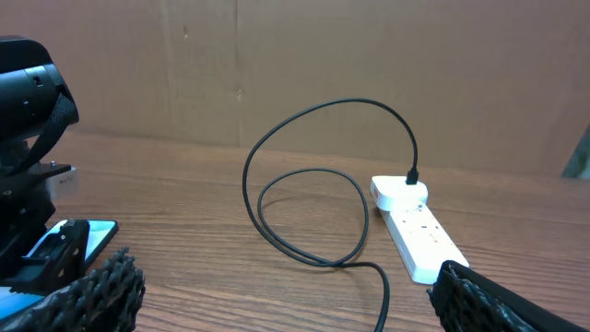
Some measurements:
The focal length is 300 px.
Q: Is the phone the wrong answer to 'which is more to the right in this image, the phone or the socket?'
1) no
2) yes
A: 2
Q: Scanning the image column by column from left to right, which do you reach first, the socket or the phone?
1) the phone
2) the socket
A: 1
